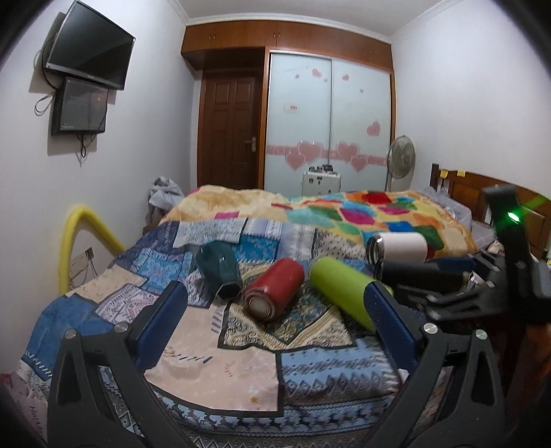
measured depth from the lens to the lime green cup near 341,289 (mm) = 289
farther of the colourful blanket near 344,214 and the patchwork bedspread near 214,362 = colourful blanket
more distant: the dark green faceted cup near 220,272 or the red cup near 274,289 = dark green faceted cup
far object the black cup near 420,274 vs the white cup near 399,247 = white cup
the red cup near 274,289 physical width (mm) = 60
